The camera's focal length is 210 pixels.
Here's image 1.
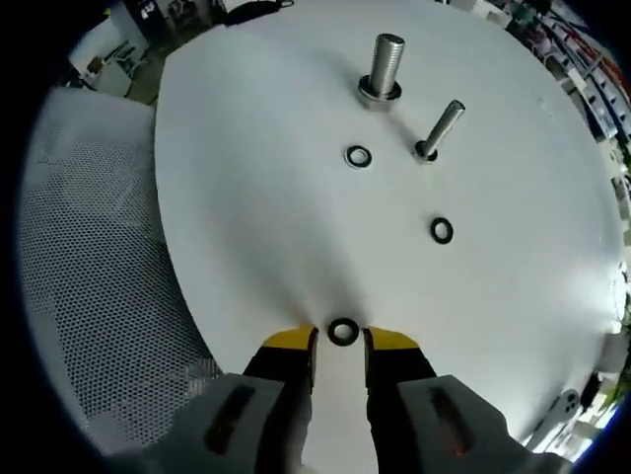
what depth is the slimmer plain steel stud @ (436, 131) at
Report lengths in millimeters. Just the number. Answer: 109
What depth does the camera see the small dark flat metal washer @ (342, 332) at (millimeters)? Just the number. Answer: 122
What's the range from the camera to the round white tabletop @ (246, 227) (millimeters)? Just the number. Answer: 132
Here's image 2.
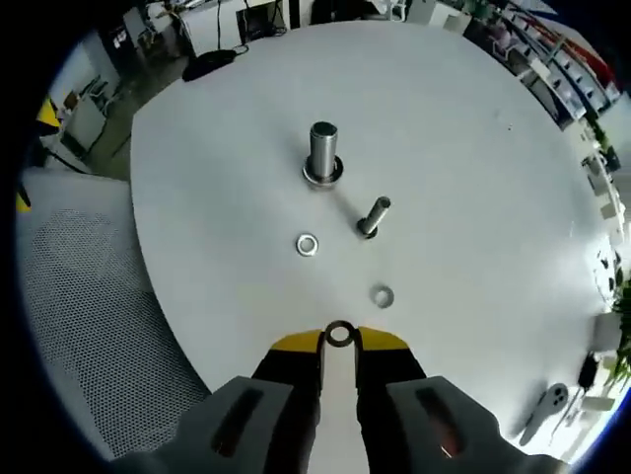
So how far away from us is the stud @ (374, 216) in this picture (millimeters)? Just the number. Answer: 141
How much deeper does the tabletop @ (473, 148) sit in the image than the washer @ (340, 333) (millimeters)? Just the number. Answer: 66
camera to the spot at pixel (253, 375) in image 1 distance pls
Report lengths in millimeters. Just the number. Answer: 64
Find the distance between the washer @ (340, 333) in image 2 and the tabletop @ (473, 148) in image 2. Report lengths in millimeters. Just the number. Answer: 287
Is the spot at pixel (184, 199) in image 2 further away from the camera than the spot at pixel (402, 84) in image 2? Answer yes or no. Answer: no
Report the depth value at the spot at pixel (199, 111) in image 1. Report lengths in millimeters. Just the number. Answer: 150
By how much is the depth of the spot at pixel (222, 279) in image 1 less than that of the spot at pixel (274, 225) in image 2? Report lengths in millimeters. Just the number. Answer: 53
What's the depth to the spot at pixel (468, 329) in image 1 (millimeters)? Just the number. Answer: 122
